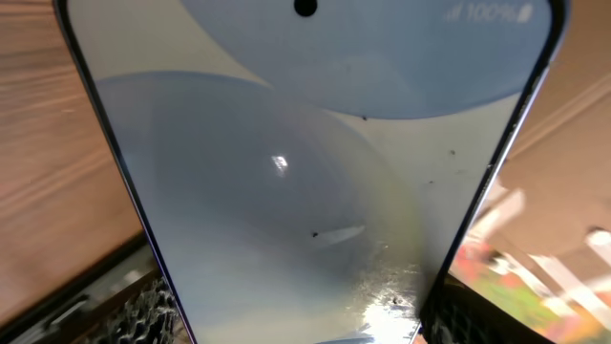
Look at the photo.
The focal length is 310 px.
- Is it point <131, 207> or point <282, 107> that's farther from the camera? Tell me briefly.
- I'd go with point <131, 207>.
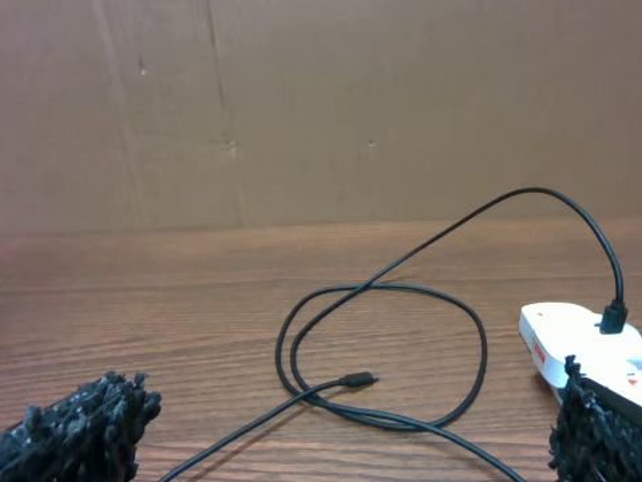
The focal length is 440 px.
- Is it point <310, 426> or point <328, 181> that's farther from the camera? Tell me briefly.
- I'd go with point <328, 181>.
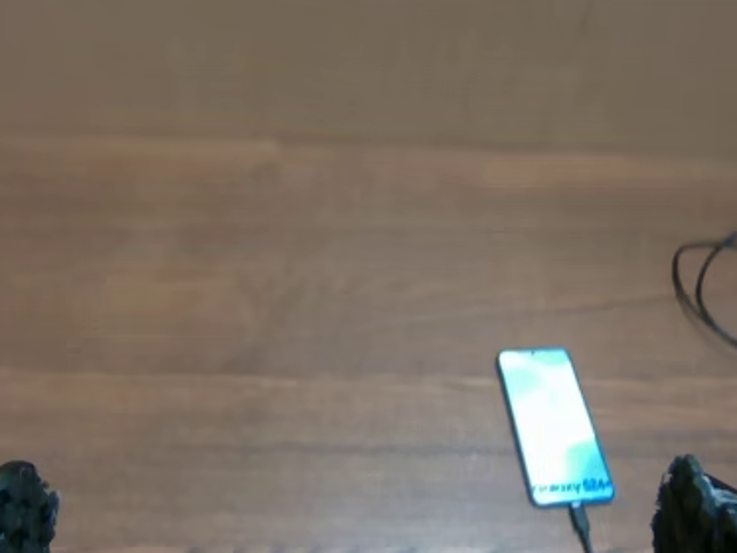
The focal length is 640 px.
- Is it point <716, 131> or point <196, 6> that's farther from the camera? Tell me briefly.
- I'd go with point <716, 131>.
